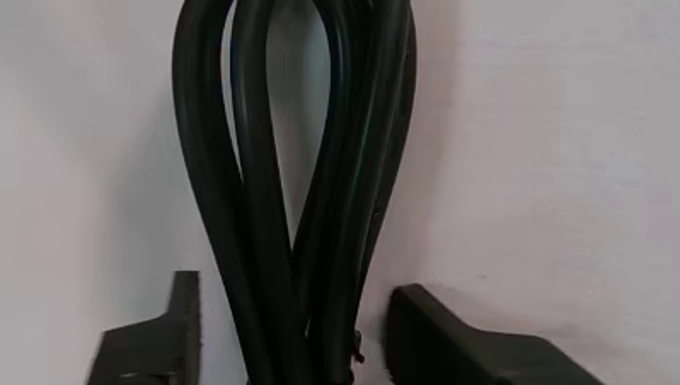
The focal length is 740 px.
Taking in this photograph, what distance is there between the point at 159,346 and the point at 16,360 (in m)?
0.110

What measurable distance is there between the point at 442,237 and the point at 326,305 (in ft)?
0.107

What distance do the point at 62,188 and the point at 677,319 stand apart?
15.3 centimetres

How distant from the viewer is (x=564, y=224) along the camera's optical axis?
0.526 feet

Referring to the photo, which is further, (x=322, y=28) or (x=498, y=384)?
(x=322, y=28)

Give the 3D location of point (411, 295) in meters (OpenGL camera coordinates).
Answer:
(0.015, -0.022, -0.157)

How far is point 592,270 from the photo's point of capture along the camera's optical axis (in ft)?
0.524

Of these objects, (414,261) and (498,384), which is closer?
(498,384)

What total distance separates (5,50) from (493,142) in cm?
13.2

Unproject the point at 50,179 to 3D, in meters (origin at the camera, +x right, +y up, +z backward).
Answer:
(-0.081, 0.004, -0.200)

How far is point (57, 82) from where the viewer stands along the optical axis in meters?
0.196

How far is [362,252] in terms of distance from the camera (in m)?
0.155

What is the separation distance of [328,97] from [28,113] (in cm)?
9.4

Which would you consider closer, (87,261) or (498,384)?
(498,384)

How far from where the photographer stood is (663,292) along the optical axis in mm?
156

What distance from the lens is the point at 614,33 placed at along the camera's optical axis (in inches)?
6.06

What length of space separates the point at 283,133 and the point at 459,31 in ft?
0.145

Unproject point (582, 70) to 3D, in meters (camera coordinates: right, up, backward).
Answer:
(0.047, 0.023, -0.156)

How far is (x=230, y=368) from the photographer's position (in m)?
0.190

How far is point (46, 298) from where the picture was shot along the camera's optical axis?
8.11 inches

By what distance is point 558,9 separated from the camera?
0.513ft
